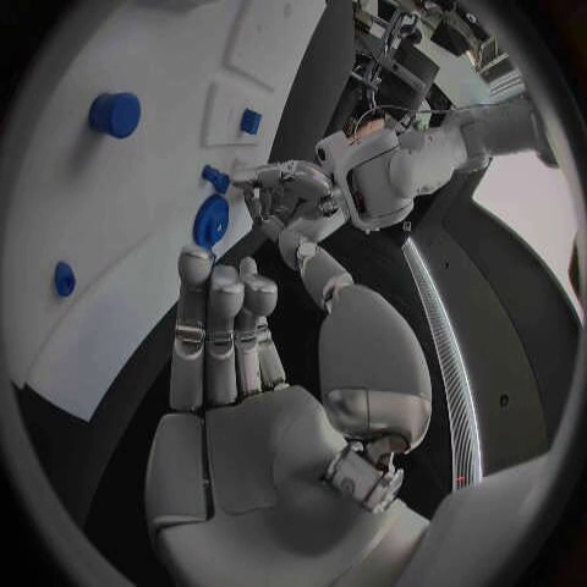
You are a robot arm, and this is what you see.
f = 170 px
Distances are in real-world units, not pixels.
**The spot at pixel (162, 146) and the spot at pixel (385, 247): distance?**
Looks like 2.50 m.

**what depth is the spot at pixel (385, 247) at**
It's about 2.07 m away.

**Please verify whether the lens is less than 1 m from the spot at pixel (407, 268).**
no

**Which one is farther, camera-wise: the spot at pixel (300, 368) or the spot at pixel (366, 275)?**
It would be the spot at pixel (366, 275).

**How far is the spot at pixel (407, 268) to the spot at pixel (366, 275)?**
Approximately 1.31 m.

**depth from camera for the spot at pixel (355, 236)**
Approximately 1.76 m.

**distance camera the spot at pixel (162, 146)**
Its depth is about 0.09 m.

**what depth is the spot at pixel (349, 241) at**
Roughly 1.62 m.

